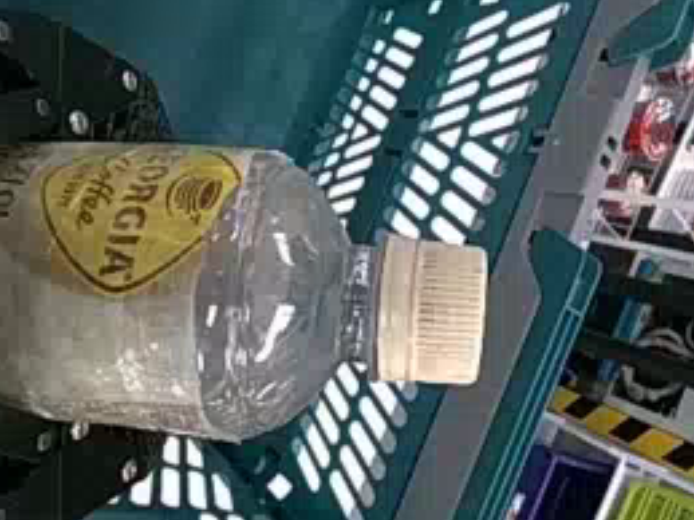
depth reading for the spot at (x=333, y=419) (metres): 0.296
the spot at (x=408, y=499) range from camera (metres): 0.240
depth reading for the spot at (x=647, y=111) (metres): 1.259
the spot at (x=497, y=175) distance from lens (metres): 0.269
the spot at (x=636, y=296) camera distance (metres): 1.212
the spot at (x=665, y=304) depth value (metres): 1.169
